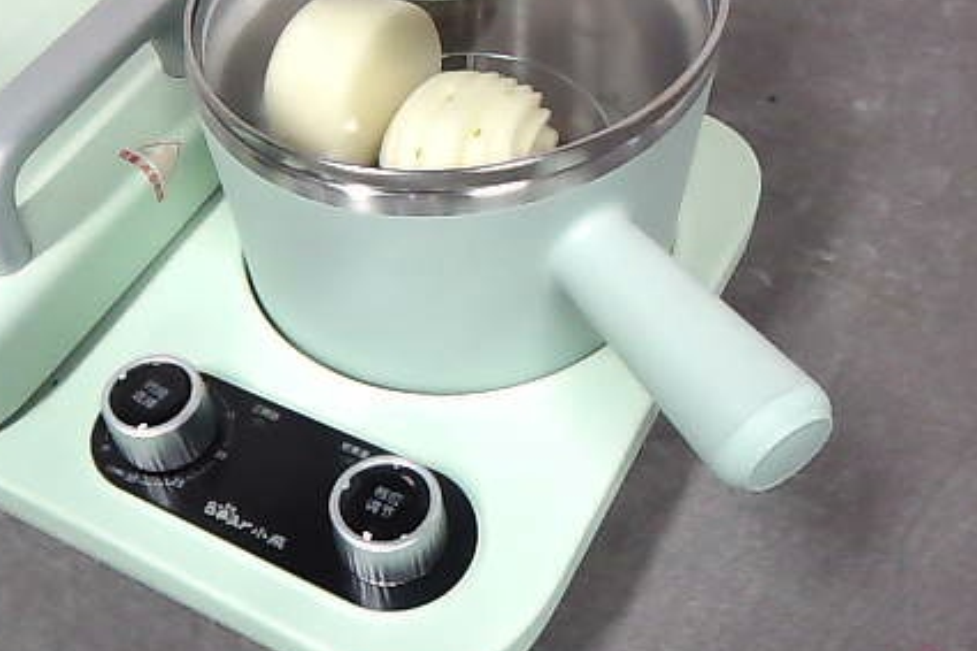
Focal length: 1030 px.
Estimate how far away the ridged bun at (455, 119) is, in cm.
31.1
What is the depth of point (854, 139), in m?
0.452
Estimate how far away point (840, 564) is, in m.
0.346
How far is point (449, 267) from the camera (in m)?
0.285
